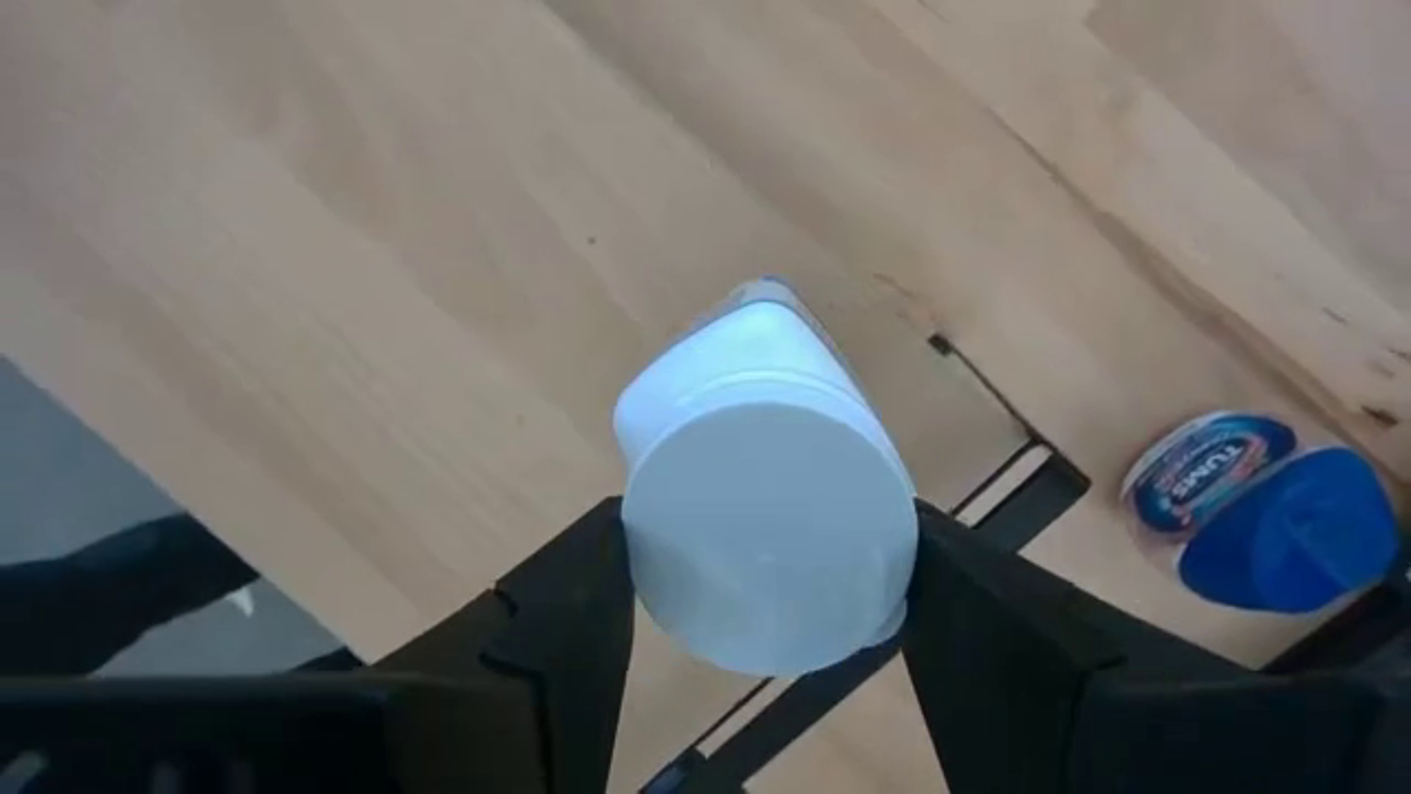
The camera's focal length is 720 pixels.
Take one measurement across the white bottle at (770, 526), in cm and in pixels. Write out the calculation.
Actual size ≈ 5.2 cm
Edge pixels: (664, 356), (849, 653)
Size in pixels = √((849 − 664)² + (653 − 356)²) = 350 px
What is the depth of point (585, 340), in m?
0.19
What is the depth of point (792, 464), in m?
0.09
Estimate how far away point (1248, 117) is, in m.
0.29
